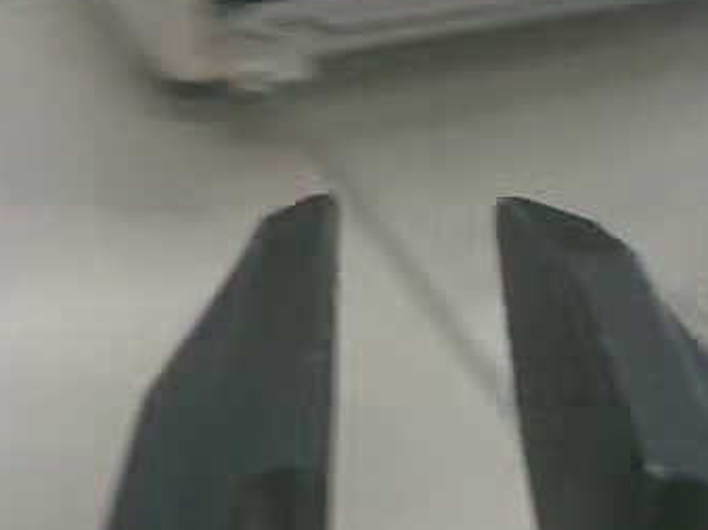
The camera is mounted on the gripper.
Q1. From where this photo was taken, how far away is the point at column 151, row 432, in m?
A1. About 0.066 m

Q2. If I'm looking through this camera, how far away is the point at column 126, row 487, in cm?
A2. About 6.4 cm

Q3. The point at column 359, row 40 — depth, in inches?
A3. About 9.3 in

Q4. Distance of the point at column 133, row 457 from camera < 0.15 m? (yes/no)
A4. Yes

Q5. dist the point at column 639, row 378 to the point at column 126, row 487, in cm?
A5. About 3.9 cm

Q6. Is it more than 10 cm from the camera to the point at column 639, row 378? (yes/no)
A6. No

